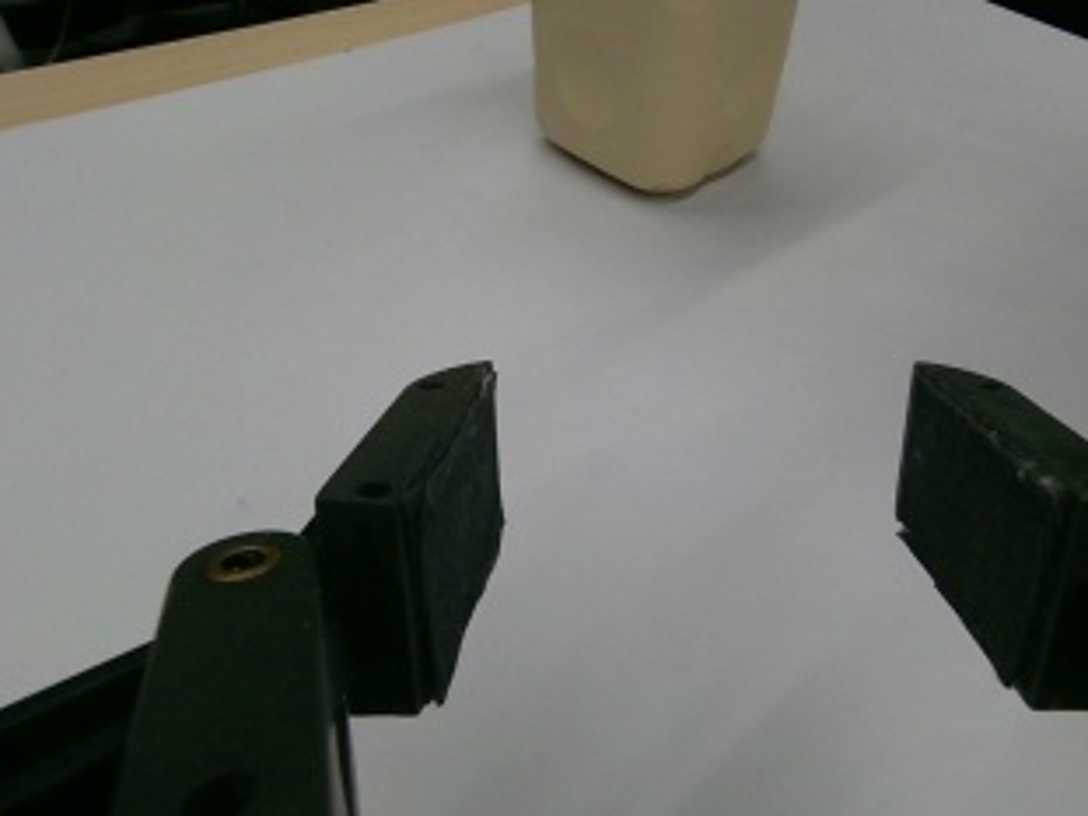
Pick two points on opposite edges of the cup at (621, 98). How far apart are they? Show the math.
Actual span: about 9.6 cm
Edges: (537, 98), (774, 98)
Span in pixels = 774 - 537 = 237 px
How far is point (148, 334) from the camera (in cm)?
23.2
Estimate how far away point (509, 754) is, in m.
0.161
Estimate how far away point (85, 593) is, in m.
0.175
